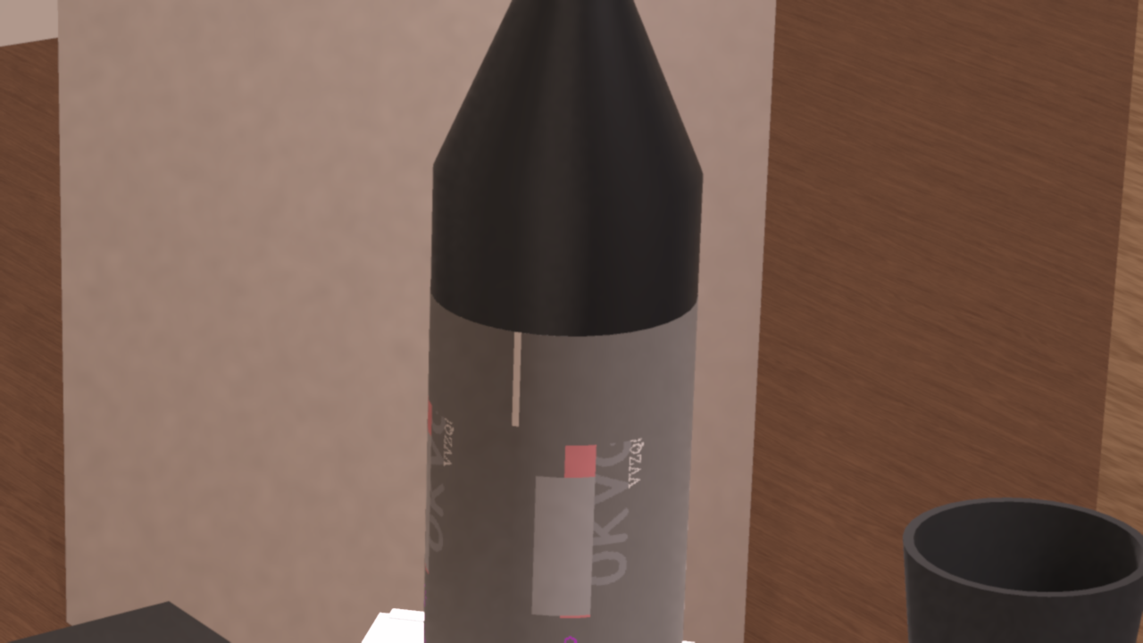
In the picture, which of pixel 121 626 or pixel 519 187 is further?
pixel 121 626

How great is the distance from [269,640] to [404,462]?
345 millimetres

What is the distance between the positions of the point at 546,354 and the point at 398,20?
2320 mm

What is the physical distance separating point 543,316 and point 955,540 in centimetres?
14.0

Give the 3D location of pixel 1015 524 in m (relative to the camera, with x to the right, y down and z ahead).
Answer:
(0.127, 0.058, 1.112)

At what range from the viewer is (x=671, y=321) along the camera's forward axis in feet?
3.54

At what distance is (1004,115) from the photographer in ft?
19.55

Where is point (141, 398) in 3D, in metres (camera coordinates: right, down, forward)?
(-0.429, 0.077, 3.868)

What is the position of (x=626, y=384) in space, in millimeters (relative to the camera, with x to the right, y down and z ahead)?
(15, 17, 1075)

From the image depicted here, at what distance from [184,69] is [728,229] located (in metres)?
0.60

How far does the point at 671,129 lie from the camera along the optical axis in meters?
1.07

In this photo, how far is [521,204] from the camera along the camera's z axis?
1.06 m

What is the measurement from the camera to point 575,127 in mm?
1055

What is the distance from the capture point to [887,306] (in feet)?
16.79

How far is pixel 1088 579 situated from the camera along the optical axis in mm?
1107

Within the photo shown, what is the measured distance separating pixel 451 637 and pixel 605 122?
0.16 metres

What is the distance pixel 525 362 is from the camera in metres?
1.07

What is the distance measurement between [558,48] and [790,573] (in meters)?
3.25

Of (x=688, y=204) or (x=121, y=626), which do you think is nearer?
(x=688, y=204)

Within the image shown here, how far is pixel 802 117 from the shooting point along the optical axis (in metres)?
5.92
